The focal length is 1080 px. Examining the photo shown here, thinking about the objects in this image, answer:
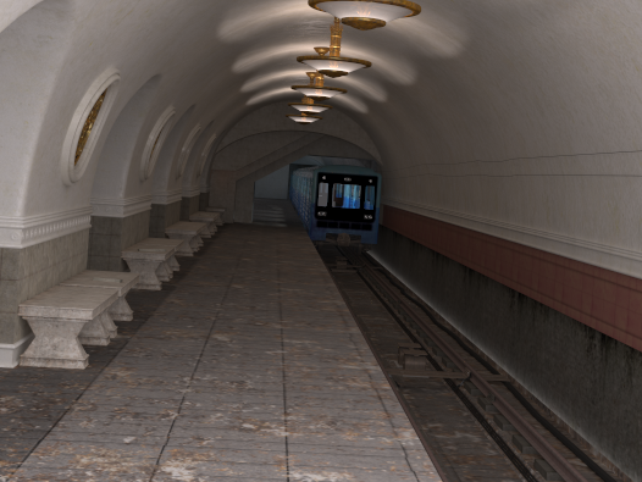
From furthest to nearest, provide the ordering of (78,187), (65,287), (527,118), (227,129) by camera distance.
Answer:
(227,129), (527,118), (78,187), (65,287)

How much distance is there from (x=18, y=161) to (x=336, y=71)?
19.9 ft

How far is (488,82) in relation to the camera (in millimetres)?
14334

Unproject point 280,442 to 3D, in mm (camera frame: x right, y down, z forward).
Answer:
(-261, 1297, 7132)

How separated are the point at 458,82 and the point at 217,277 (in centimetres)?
493

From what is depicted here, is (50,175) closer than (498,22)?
Yes

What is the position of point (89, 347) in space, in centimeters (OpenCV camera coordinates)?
(-214, 98, 1023)

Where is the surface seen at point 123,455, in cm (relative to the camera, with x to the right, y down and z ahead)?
(-117, 127, 658)

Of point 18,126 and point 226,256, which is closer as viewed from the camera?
point 18,126

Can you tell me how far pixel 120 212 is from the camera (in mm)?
14956

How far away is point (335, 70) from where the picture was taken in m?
14.1

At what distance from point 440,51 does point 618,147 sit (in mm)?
5047

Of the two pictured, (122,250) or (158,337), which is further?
(122,250)

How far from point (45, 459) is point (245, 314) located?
689cm

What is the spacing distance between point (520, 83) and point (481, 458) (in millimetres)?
4446

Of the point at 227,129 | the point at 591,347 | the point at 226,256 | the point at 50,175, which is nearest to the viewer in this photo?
the point at 50,175

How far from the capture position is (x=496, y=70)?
13.5 m

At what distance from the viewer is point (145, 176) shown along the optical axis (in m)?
16.4

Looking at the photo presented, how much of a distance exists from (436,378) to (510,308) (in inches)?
60.3

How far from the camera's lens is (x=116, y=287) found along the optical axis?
10.8 m

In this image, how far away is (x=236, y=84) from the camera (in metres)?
22.0

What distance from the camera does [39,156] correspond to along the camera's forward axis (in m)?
9.16

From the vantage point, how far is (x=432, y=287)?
24.0m
